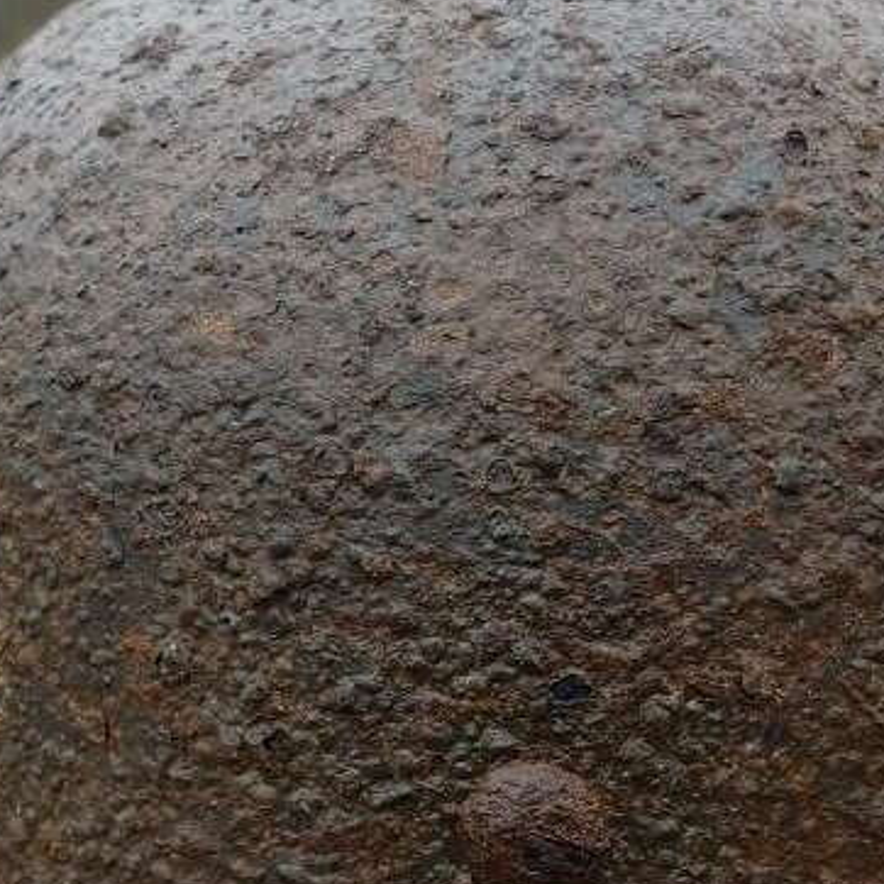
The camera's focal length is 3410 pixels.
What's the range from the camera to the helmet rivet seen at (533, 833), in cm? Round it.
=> I'd say 38 centimetres.
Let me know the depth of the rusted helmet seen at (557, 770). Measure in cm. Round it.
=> Roughly 38 centimetres.
